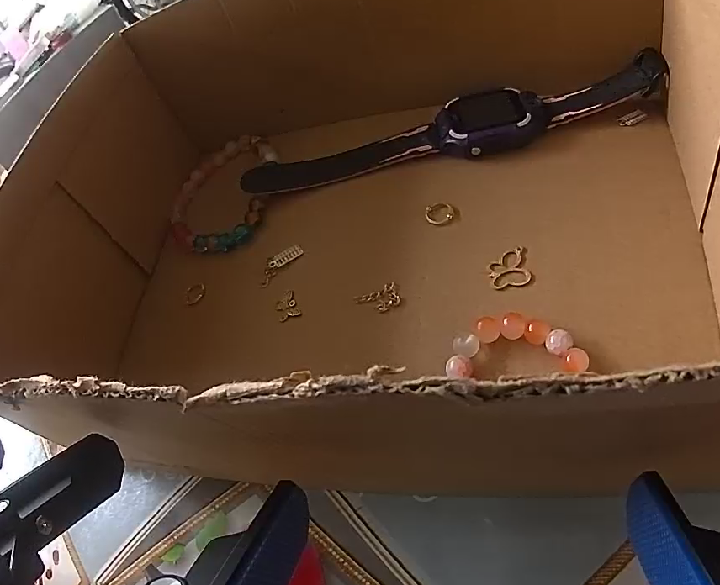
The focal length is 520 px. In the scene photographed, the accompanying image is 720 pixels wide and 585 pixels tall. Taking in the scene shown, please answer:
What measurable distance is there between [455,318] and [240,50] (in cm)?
19.6

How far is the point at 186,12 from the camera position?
25.1 cm

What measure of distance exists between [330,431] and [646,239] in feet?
0.538

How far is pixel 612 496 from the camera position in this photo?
148mm

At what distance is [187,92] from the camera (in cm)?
29.8

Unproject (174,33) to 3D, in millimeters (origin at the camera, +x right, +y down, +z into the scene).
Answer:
(-114, -151, 262)

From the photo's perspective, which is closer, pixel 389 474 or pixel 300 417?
pixel 300 417

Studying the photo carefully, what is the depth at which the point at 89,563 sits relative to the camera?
0.692ft

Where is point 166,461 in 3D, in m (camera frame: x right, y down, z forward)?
(-0.079, 0.064, 0.189)

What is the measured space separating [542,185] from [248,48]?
0.178 metres

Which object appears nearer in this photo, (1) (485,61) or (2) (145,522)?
(2) (145,522)

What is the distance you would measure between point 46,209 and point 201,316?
3.97 inches

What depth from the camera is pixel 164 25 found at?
25.8 centimetres

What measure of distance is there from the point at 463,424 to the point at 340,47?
0.236 meters

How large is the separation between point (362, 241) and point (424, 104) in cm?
9.7

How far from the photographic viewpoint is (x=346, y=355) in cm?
21.6

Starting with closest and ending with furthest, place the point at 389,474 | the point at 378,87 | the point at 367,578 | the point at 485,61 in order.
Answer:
the point at 389,474, the point at 367,578, the point at 485,61, the point at 378,87

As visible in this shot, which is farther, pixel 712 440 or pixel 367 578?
pixel 367 578

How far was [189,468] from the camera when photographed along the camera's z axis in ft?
0.654

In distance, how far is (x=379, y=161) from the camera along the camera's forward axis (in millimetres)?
265

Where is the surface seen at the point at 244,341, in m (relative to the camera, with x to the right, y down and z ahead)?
(-0.055, 0.022, 0.240)

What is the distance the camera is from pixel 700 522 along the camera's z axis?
0.130 metres

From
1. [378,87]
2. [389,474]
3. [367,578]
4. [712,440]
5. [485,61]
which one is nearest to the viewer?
[712,440]
